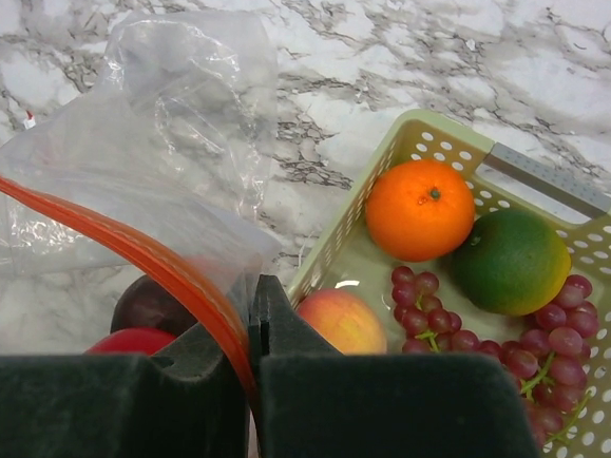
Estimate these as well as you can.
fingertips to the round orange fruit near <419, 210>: 7 inches.
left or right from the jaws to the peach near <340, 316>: Right.
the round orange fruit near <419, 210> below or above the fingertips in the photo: Above.
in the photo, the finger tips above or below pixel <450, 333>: Above.
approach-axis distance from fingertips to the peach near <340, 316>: 2 inches.
